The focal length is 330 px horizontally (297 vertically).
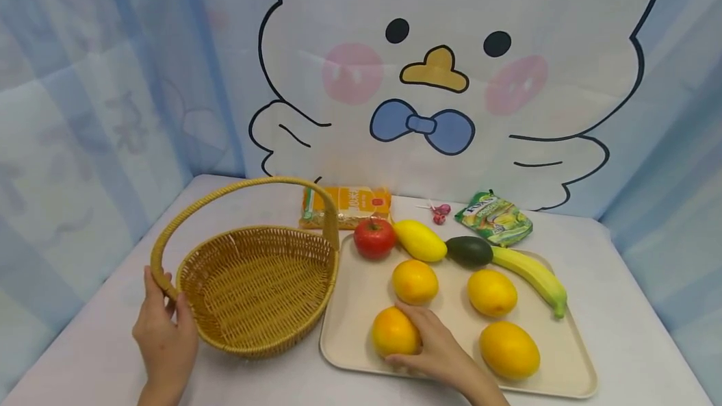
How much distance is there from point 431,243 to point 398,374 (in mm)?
258

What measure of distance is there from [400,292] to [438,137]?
364 mm

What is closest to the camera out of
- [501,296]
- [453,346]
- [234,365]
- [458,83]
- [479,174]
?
[453,346]

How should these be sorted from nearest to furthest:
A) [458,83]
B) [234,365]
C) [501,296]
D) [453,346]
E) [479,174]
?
[453,346], [234,365], [501,296], [458,83], [479,174]

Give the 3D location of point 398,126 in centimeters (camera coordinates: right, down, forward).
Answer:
(8.0, -17.8, 71.1)

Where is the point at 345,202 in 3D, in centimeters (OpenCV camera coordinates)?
(-3.5, -0.1, 74.4)

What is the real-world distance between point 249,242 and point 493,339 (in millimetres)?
449

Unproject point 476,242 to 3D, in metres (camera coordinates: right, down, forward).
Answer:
(0.223, 0.085, 0.640)

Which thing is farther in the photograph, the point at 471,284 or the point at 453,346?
the point at 471,284

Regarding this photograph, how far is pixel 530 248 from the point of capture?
2.336 feet

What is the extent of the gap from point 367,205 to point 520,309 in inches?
14.68

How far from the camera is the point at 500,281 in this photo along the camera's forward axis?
548mm

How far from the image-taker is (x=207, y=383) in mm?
455

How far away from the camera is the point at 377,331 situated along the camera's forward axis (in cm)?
48.5

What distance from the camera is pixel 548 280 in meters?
0.612

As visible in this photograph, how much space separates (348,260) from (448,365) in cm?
29.3

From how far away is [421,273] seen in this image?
1.843 ft

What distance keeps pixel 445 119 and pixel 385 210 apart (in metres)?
0.240

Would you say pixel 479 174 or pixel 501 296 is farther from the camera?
pixel 479 174

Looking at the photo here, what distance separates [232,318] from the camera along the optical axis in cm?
53.3

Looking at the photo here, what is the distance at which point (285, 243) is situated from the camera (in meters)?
0.639

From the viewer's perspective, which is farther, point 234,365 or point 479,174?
point 479,174

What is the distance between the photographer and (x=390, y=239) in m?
0.637
